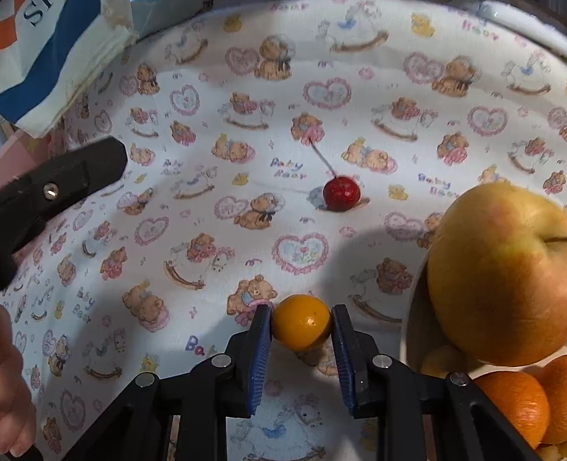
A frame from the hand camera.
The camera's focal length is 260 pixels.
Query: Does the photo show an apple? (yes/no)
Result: yes
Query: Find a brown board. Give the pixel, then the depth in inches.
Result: I'd need a view that shows the brown board, and this one doesn't.
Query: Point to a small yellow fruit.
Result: column 300, row 321
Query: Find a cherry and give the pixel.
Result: column 342, row 193
